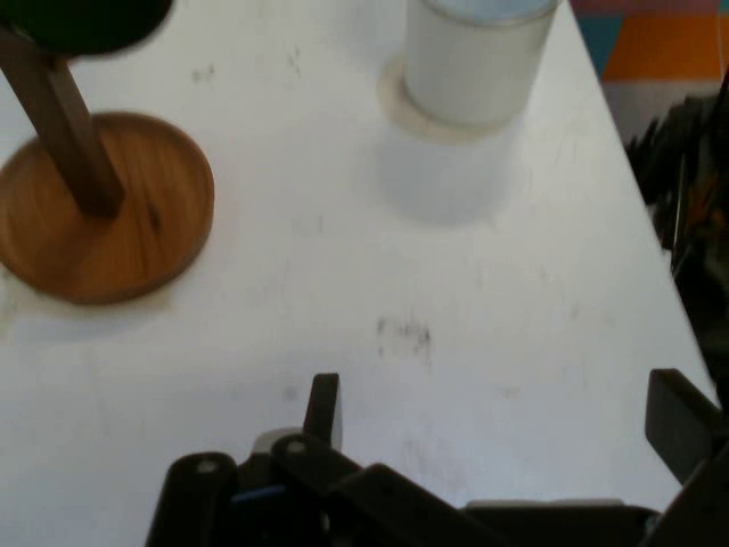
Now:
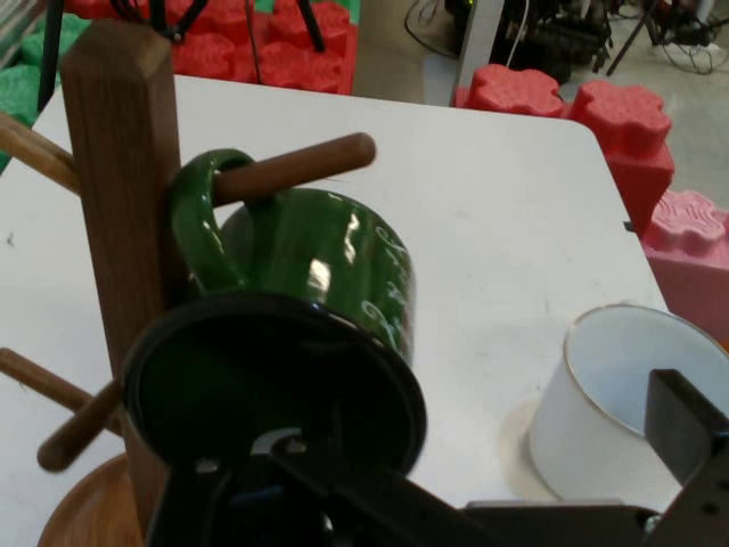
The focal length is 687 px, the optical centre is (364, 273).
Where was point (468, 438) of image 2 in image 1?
[352, 87]
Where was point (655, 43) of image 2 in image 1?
out of view
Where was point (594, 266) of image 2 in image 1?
out of view
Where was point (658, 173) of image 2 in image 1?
out of view
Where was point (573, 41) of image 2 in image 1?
out of view
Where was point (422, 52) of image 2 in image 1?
out of view
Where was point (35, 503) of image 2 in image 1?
out of view
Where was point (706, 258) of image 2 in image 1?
out of view
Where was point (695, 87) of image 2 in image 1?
out of view
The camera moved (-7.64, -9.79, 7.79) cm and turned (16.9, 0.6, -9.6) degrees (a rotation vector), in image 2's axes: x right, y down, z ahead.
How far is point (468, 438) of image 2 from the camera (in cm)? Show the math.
Same point in image 1: (352, 87)
Lens distortion: small
With the camera's turn undone = (352, 87) rotated by (-16.9, -0.6, 9.6) degrees = (359, 293)
Disparity in y = 293 - 438 = -145 px
Pixels from centre = 293 - 273 = 20 px
Depth = (focal length * move down - pixels from centre * move ahead) / disparity = (687 * (-9.79) - 20 * 7.79) / (-145) = (-6725.73 - 155.8) / (-145) = -6881.53 / (-145) = 47.5 cm
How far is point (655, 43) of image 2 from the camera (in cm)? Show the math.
Same point in image 1: out of view, so can't triangulate
Estimated depth ≈ 232.7 cm
